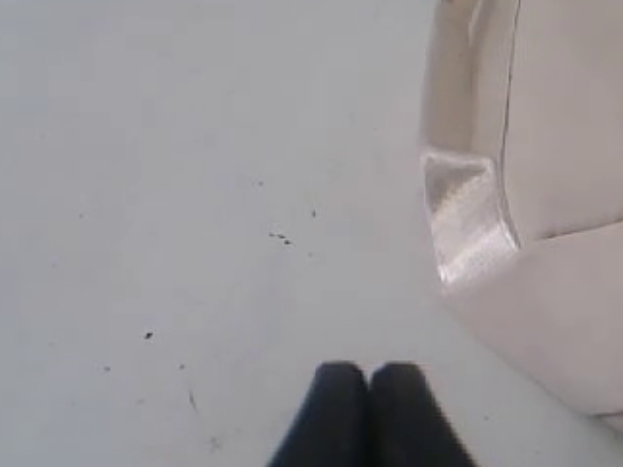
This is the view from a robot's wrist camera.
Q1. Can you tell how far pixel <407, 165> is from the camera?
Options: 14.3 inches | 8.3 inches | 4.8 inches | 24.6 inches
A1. 14.3 inches

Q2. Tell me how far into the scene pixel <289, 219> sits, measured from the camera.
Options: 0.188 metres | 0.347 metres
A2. 0.347 metres

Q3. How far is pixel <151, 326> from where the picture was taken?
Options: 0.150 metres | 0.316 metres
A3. 0.316 metres

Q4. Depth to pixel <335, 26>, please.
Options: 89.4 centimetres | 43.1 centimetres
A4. 43.1 centimetres

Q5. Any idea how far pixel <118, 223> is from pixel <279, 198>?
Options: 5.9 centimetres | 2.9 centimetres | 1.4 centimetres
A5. 5.9 centimetres

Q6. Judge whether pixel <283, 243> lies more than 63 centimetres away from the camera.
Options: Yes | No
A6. No

